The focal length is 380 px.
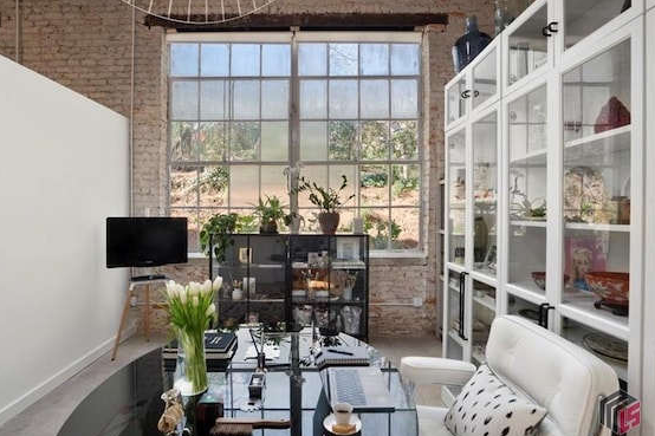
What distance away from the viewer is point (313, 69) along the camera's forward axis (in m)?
4.37

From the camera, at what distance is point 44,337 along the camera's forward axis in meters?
2.88

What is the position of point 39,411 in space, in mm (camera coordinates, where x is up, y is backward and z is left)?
(-1328, -2611, 1976)

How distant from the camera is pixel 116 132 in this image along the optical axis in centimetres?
393

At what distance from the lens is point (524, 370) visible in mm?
1586

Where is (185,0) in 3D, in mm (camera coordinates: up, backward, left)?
(2401, -4162, 1574)

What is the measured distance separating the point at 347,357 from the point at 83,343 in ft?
8.72

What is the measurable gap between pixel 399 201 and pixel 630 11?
3.08m

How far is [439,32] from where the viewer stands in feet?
13.8

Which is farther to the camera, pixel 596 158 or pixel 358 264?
pixel 358 264

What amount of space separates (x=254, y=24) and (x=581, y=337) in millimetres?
4034

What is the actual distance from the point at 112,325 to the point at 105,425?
2.89 metres

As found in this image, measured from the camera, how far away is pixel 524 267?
220cm

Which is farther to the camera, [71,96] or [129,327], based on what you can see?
[129,327]

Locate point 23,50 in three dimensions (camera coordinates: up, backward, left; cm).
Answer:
(185, -413, 336)

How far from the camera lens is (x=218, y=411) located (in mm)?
1481

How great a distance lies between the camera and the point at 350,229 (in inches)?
171

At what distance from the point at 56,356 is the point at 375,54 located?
4.24 m

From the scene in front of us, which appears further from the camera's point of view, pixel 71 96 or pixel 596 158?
pixel 71 96

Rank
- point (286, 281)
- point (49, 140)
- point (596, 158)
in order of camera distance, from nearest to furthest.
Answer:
point (596, 158)
point (49, 140)
point (286, 281)

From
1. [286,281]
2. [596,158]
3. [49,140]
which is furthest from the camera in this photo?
[286,281]

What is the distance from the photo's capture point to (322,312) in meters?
3.91

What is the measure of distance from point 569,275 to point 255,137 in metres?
3.42
